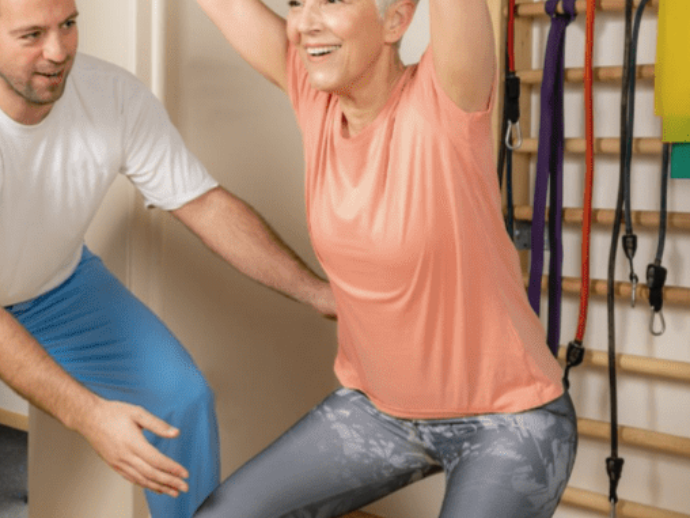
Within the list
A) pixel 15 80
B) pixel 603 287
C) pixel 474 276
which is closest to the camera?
pixel 474 276

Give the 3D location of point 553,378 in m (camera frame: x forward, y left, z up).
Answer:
(1.66, -0.28, -0.16)

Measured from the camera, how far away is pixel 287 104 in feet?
9.54

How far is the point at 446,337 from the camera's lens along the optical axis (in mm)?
1623

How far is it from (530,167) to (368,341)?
1067 millimetres

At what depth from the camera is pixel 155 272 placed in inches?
101

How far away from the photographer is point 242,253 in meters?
2.21

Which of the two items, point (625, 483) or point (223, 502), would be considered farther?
point (625, 483)

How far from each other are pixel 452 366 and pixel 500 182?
1017 mm

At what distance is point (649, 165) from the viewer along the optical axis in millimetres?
2474

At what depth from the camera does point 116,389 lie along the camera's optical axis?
224 cm

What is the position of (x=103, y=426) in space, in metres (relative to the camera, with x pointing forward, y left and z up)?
(1.61, 0.33, -0.23)

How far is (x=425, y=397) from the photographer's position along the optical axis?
1.64 meters

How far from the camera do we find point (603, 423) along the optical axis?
249 centimetres

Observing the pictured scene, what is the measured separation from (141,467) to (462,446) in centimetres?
43

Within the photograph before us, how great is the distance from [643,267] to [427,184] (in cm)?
104

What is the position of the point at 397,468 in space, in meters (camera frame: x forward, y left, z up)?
(1.67, -0.07, -0.29)

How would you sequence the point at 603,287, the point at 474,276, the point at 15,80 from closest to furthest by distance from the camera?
the point at 474,276 → the point at 15,80 → the point at 603,287

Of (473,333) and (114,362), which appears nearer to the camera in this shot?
(473,333)

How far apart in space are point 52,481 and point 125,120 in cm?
95

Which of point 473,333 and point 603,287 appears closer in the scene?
point 473,333

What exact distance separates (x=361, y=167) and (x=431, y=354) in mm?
271

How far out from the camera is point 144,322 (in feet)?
7.46
